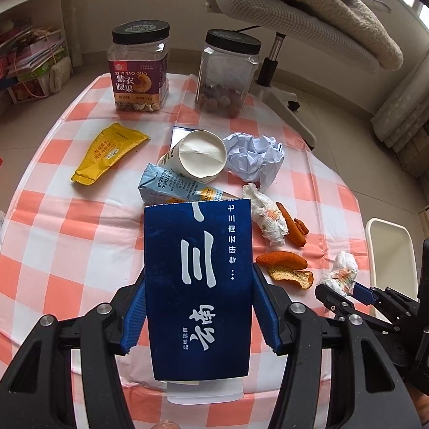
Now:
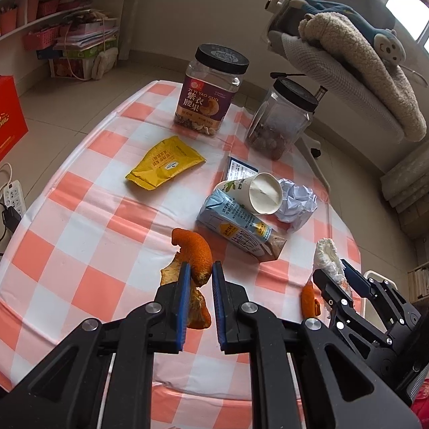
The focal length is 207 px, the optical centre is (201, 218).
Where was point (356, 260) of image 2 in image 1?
[353, 208]
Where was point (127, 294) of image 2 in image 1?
[87, 295]
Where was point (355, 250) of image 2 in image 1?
[350, 198]
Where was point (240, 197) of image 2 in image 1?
[175, 165]
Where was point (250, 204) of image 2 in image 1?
[184, 170]
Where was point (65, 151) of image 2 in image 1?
hidden
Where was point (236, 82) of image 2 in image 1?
[161, 49]
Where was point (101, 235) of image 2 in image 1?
[56, 241]
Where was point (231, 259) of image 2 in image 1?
hidden
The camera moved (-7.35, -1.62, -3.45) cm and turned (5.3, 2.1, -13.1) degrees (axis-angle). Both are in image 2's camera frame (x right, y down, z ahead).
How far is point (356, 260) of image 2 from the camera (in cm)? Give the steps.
Match in image 1: (353, 208)
Lens distortion: too large to triangulate
Estimated depth ≈ 36.1 cm
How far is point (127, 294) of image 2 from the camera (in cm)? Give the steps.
Match in image 1: (87, 295)
Lens distortion: too large to triangulate
Estimated depth ≈ 22.8 cm
